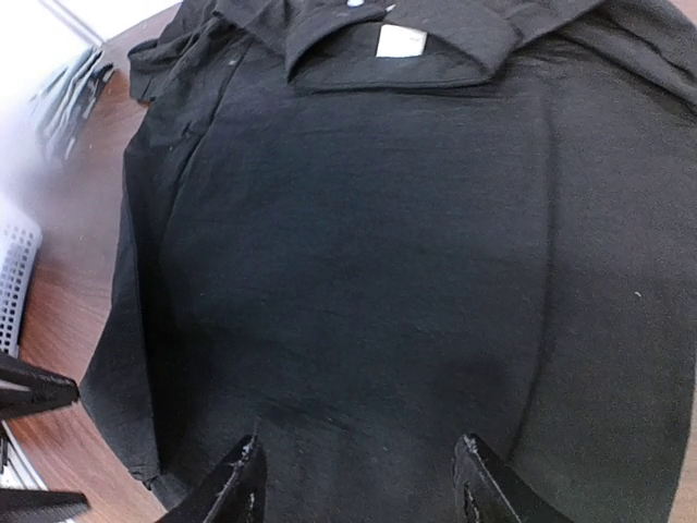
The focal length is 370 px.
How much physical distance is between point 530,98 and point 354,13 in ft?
0.488

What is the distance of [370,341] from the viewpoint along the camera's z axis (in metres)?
0.185

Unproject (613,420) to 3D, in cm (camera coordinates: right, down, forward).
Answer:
(12.1, 7.5, 13.1)

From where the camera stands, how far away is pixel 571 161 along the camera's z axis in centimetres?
17.4

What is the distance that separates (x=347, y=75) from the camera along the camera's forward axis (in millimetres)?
247

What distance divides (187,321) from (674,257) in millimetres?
295

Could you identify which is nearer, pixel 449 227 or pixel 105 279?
pixel 449 227

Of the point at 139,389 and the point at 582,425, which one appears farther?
the point at 139,389

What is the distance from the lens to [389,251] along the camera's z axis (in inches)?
7.74

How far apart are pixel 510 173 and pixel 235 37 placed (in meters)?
0.314

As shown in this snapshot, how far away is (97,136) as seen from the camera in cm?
39.5

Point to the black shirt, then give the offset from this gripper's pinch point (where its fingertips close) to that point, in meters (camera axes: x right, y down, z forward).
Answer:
(359, 251), offset (0.002, -0.059, 0.111)

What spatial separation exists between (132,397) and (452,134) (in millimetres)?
240

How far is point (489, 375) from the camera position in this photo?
0.523 ft

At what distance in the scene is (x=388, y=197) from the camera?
0.677 ft

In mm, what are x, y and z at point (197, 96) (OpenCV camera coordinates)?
(-152, -158, 313)

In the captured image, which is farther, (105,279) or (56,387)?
(105,279)

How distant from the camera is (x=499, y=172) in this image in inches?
7.37
